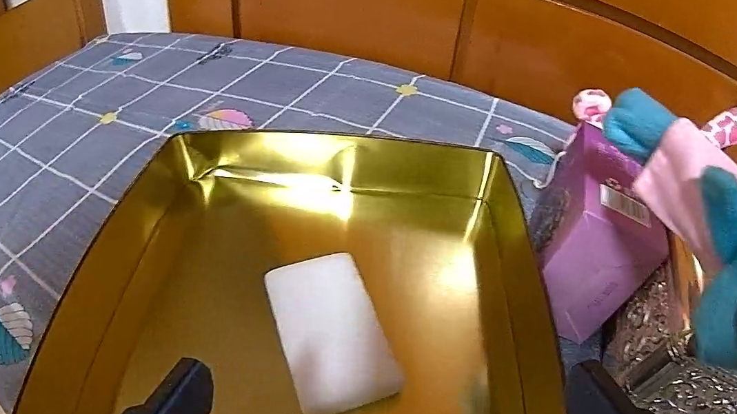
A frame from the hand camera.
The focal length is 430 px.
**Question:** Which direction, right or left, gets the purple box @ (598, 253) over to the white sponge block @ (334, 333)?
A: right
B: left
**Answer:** B

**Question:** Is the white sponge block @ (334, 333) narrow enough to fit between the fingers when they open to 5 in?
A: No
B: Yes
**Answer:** B

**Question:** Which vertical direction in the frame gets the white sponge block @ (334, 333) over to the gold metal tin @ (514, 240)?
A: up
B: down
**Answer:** A

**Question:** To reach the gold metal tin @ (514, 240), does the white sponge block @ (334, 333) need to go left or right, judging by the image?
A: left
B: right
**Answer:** B

